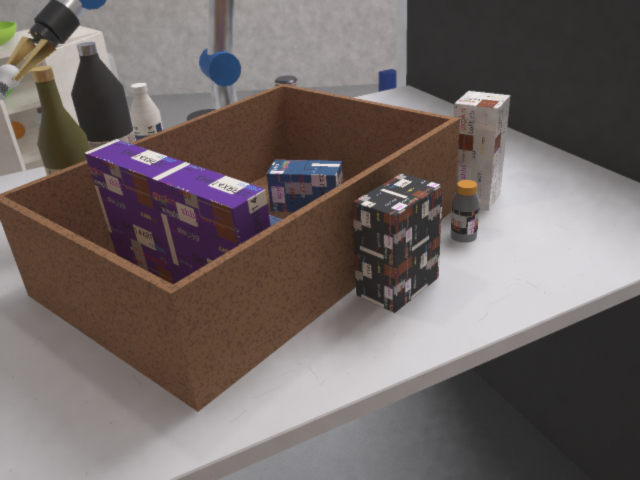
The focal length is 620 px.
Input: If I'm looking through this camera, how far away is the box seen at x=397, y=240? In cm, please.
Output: 80 cm
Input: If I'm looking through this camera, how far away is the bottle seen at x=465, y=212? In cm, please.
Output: 98 cm
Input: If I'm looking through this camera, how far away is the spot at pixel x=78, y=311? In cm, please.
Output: 84 cm
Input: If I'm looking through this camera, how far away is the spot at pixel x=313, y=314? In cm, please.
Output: 85 cm
